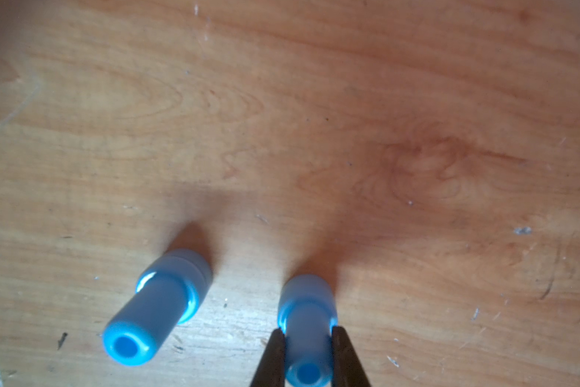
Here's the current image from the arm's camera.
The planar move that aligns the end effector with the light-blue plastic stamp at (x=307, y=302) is 0.00 metres to the left and 0.01 metres up.
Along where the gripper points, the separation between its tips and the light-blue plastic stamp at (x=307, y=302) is 0.01 metres.
